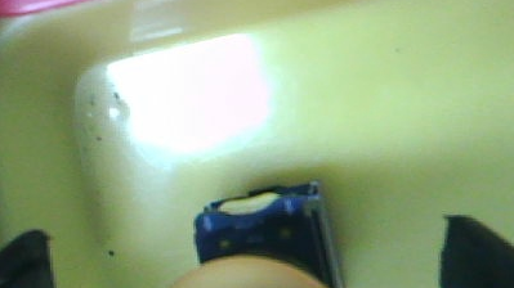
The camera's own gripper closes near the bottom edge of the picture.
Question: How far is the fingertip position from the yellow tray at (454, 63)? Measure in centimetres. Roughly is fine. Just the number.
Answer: 8

